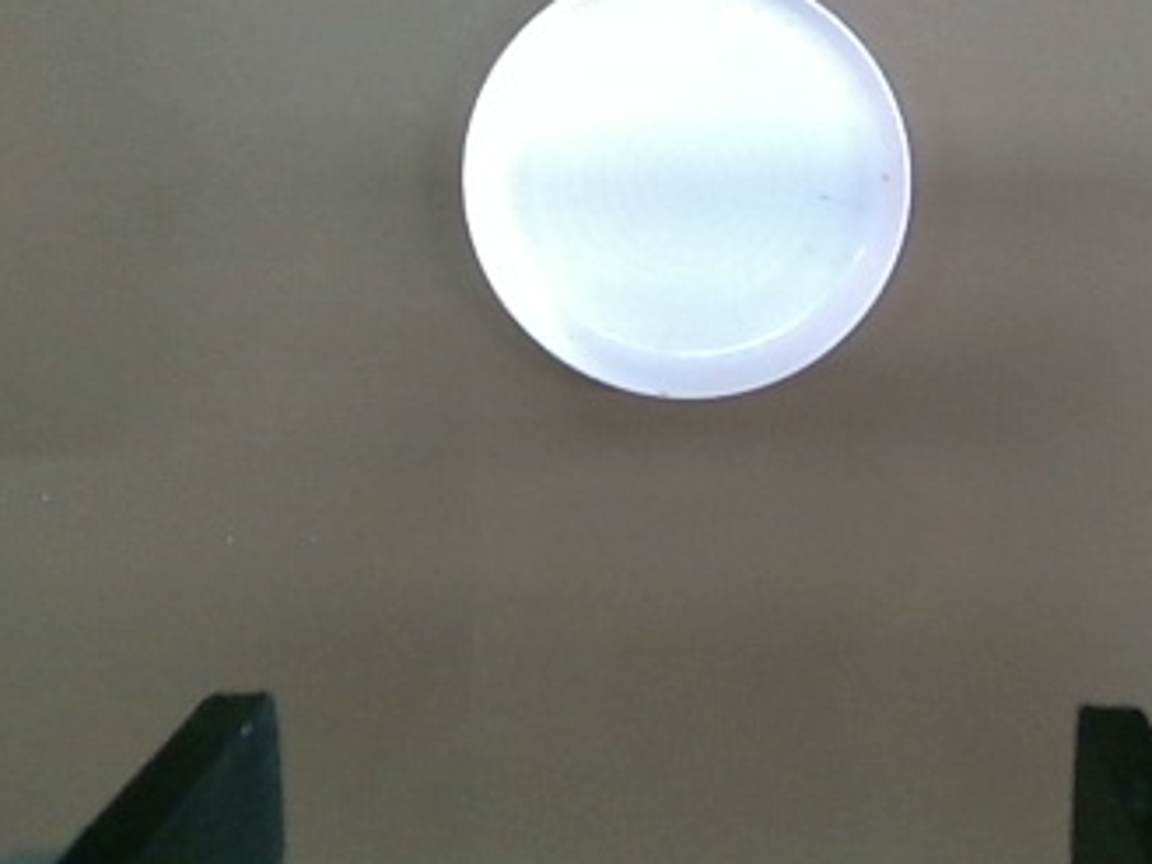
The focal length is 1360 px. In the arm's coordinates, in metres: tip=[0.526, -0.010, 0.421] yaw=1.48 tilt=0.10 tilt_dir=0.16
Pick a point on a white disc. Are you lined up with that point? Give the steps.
White disc: at (688, 152)
Going straight down, the gripper lands at: (718, 177)
Gap right in the image: about -0.013 m
Gap up in the image: about 0.011 m
Image right, in the arm's axes = (cos(yaw), sin(yaw)) = (cos(1.48), sin(1.48)) = (0.091, 0.996)
Image up, in the arm's axes = (-sin(yaw), cos(yaw)) = (-0.996, 0.091)
Move = gap right * image right + gap up * image up = -0.013 * (0.091, 0.996) + 0.011 * (-0.996, 0.091) = (-0.012, -0.012) m
New position = tip + move = (0.526, -0.010) + (-0.012, -0.012) = (0.514, -0.022) m
Length of the move = sqrt((-0.012)^2 + (-0.012)^2) = 0.017 m
Lined up (within 0.02 m)? 0.017 < 0.02, so yes
